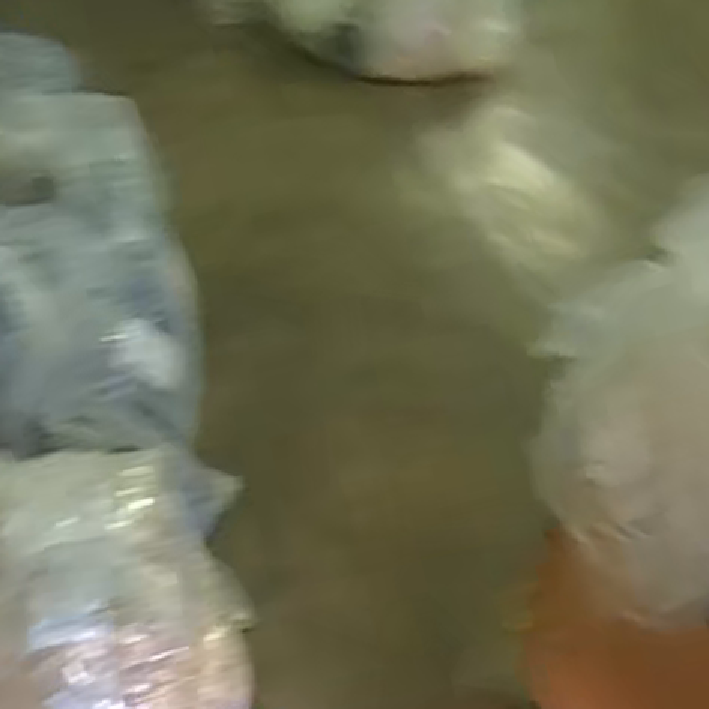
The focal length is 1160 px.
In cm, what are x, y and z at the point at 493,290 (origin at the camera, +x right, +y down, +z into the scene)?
(21.5, -9.9, 183.9)

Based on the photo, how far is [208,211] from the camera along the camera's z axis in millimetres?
1952

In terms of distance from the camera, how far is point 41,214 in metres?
1.554

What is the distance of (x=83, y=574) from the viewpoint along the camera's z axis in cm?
115.7

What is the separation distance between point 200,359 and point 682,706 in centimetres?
86.8

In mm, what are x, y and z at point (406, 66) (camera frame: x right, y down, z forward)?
(99, -558, 2275)

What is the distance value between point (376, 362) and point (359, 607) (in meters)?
0.382

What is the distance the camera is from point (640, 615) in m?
0.962

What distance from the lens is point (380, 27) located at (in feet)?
7.298

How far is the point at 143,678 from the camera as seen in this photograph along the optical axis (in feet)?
3.880

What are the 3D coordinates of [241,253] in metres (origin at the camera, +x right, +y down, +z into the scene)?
(-0.185, -0.165, 1.881)

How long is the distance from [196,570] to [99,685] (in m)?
0.199

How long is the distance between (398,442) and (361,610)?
25.8cm

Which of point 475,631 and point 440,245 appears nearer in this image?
point 475,631

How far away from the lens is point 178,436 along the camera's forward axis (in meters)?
1.602

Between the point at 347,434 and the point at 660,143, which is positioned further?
the point at 660,143

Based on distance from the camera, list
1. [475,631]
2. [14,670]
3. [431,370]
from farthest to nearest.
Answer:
1. [431,370]
2. [475,631]
3. [14,670]

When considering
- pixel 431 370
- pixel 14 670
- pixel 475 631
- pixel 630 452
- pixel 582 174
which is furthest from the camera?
pixel 582 174

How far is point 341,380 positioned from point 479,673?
1.530 feet

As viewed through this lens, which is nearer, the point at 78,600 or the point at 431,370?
the point at 78,600

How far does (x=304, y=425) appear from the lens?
168.4 centimetres

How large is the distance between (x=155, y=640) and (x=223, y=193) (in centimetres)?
96.5

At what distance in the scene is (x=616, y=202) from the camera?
2010 millimetres
